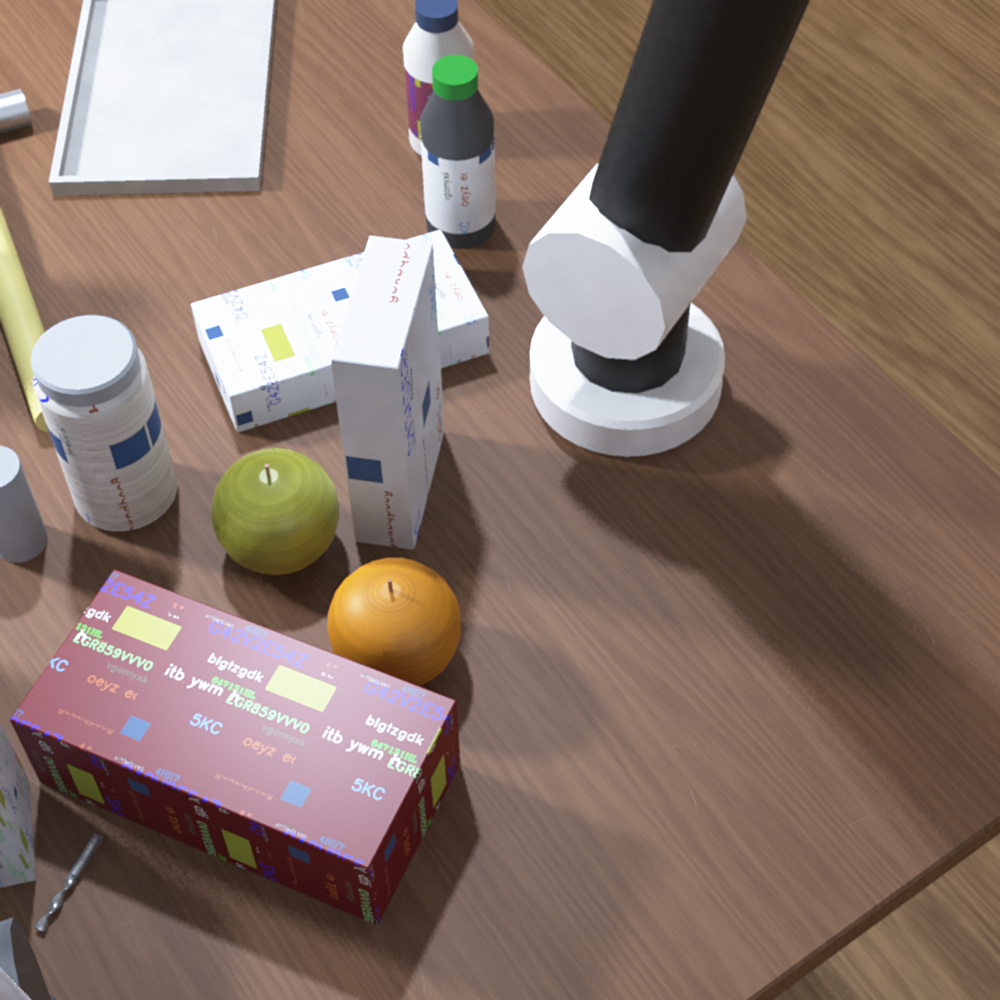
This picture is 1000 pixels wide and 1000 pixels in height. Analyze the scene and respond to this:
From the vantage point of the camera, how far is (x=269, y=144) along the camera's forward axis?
1.29 meters

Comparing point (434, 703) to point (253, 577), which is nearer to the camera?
point (434, 703)

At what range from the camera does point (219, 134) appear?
1.29m

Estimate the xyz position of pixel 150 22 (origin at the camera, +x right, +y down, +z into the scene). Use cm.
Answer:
(-27.8, -38.0, 137.2)

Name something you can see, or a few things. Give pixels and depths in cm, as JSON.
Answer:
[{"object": "bottle", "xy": [458, 155], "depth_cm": 115.2}]

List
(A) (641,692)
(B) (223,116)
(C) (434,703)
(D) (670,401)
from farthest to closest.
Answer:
(B) (223,116) > (D) (670,401) > (A) (641,692) > (C) (434,703)

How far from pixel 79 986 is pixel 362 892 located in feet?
0.52

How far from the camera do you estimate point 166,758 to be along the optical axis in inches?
35.51

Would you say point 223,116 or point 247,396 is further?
point 223,116

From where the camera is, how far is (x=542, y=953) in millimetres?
912

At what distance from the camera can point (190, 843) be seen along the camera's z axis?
94.7 centimetres

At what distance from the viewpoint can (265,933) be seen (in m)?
0.92

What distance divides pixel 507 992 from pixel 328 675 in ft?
0.63

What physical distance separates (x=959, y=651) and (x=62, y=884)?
530mm

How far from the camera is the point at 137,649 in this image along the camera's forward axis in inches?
37.09

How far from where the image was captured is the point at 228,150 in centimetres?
128.2

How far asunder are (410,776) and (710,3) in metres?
0.41

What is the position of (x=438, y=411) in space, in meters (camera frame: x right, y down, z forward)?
(-0.039, -0.056, 1.088)
